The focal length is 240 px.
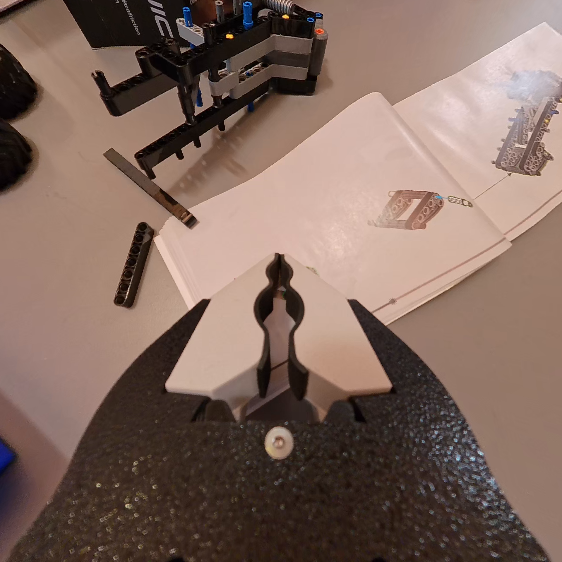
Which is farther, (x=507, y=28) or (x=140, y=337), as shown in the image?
(x=507, y=28)

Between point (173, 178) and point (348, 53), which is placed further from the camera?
point (348, 53)

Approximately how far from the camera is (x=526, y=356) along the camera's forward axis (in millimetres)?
138

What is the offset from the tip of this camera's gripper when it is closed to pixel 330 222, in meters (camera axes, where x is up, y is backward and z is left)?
(0.024, -0.002, -0.033)

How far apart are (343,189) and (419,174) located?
1.75 inches

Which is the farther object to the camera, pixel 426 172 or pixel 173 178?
pixel 173 178

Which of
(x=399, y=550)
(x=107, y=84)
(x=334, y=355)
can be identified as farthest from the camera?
(x=107, y=84)

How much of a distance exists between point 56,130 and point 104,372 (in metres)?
0.188

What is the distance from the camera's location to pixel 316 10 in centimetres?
21.6

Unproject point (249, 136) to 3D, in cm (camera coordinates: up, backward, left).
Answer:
(11.1, -18.0, 2.4)

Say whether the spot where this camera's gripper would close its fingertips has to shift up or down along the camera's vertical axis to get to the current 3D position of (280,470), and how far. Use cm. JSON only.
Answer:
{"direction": "down", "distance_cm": 5.1}

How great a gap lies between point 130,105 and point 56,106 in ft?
0.443

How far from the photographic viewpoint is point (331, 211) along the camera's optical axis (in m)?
0.156

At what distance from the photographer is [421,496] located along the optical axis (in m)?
0.043

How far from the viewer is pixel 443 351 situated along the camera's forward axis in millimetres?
140

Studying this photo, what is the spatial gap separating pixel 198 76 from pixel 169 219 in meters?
0.089

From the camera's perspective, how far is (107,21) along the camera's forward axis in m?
0.188

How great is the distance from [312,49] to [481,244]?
17.5 centimetres

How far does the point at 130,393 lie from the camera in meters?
0.063

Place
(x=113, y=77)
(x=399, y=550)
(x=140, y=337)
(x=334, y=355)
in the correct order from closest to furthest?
(x=399, y=550) < (x=334, y=355) < (x=140, y=337) < (x=113, y=77)

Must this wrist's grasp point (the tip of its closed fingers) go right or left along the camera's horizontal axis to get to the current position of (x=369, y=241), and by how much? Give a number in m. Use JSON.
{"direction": "right", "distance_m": 0.055}

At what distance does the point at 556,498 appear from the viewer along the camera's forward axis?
120 mm

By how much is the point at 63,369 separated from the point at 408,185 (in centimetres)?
23.1

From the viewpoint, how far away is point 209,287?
5.90 inches

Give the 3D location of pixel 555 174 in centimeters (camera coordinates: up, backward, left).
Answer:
(7.6, -16.9, -19.7)

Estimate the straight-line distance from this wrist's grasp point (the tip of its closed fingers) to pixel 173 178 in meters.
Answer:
0.100

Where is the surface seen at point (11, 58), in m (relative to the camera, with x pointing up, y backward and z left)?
(0.163, -0.173, 0.197)
